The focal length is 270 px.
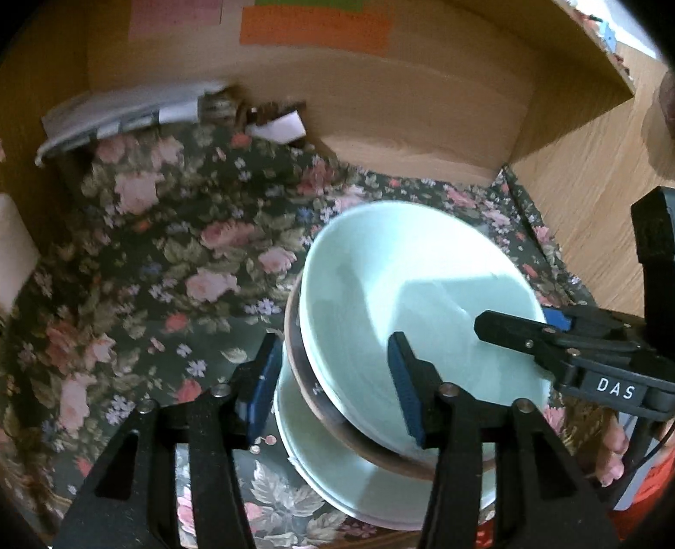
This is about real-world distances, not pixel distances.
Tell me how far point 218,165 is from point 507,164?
1.751 ft

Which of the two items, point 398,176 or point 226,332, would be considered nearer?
point 226,332

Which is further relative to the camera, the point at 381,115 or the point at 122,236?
the point at 381,115

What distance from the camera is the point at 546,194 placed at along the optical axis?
35.2 centimetres

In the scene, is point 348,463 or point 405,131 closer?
point 348,463

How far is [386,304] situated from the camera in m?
0.155

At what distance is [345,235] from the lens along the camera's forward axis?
5.39 inches

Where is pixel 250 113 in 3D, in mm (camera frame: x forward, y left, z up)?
(305, 120, 223)

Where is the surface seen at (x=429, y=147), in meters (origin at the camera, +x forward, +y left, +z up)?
(0.412, -0.164, 0.225)

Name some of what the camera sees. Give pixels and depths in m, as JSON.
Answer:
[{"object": "pale green plate", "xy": [358, 481], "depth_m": 0.110}, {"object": "wooden alcove", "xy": [422, 113], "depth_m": 0.363}, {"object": "pale green bowl", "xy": [417, 304], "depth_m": 0.159}, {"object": "floral cloth", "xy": [162, 252], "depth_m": 0.231}]

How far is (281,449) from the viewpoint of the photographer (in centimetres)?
13.5

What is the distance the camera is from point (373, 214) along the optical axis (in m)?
0.147

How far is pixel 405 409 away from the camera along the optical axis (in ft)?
0.269

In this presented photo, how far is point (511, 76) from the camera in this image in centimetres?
29.9

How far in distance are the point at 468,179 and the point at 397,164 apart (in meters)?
0.167

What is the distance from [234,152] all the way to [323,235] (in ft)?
0.654

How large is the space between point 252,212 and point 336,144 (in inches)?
7.45

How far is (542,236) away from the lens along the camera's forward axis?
34.5cm
